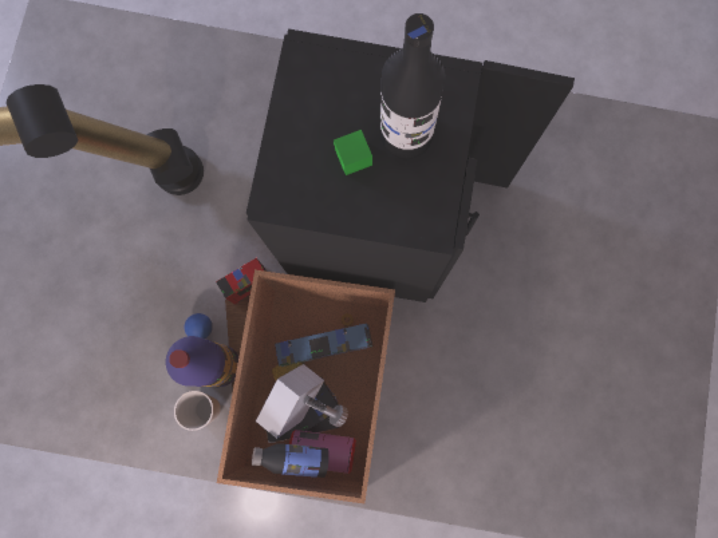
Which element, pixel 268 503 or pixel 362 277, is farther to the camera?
pixel 268 503

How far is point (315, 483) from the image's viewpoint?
4.319 ft

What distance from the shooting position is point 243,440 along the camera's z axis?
1375mm

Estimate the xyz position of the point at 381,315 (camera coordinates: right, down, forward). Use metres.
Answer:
(0.048, 0.099, 1.485)

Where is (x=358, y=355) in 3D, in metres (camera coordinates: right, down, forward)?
(-0.001, 0.183, 1.472)

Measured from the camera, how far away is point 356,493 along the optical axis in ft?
4.157

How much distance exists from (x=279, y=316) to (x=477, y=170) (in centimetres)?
52.2

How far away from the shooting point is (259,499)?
80.66 inches

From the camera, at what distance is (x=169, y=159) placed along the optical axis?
1410 millimetres

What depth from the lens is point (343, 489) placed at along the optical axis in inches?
51.00

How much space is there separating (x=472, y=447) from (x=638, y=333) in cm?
43.5

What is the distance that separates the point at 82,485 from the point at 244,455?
2.966 feet

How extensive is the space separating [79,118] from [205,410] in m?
0.625

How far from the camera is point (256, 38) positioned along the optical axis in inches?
63.25

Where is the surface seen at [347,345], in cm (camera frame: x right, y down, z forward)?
(-2.2, 15.4, 139.1)

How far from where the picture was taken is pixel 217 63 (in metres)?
1.598

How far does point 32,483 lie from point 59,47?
4.077 ft

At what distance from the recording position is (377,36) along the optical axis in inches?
90.41

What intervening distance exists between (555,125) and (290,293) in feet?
2.317
